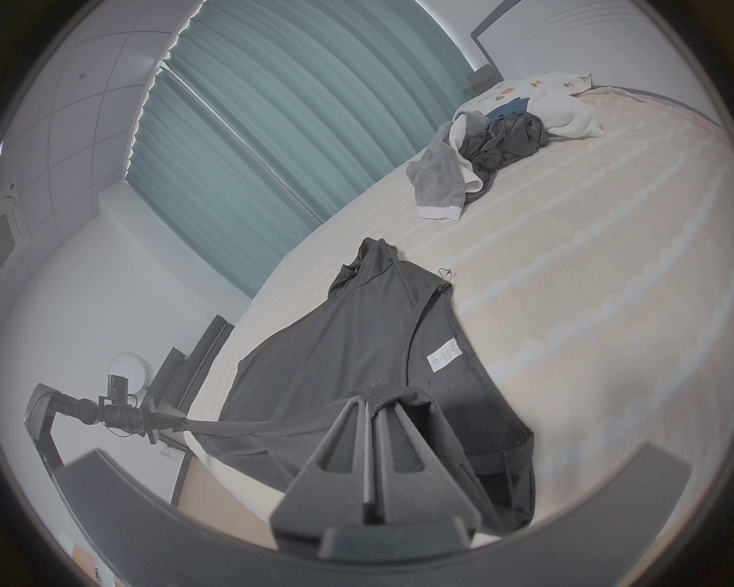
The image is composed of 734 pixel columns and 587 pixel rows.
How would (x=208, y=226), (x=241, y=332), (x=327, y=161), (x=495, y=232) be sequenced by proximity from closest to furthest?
(x=495, y=232) → (x=241, y=332) → (x=327, y=161) → (x=208, y=226)

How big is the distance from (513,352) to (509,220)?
18.6 centimetres

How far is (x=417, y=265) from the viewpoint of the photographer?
0.296 metres

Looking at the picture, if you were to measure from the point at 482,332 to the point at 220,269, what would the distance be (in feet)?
8.395

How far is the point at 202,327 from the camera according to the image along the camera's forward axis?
192.8 centimetres

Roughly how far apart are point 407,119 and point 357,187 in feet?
1.604

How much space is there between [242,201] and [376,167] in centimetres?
114.6

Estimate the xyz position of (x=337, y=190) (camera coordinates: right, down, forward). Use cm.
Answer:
(-18.0, -65.1, 116.1)

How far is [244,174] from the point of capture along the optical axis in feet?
3.976

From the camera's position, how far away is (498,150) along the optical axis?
0.291 metres

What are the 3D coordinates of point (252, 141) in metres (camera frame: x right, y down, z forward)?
(-0.700, -0.935, 0.931)

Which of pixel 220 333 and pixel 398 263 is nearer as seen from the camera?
pixel 398 263

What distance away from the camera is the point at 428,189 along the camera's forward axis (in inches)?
13.63

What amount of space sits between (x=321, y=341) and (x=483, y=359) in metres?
0.246

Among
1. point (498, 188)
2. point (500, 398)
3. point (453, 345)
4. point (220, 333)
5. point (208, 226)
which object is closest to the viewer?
point (500, 398)

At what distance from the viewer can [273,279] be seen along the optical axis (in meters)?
1.166

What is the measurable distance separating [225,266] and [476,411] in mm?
2489

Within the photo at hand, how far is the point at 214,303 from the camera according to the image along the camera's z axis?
82.39 inches

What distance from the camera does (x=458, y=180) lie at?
28.9cm

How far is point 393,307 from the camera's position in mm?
260

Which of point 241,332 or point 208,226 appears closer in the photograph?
point 241,332

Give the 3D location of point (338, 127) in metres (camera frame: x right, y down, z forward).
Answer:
(-0.151, -0.902, 0.876)

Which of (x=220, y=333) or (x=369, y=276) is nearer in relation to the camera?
(x=369, y=276)
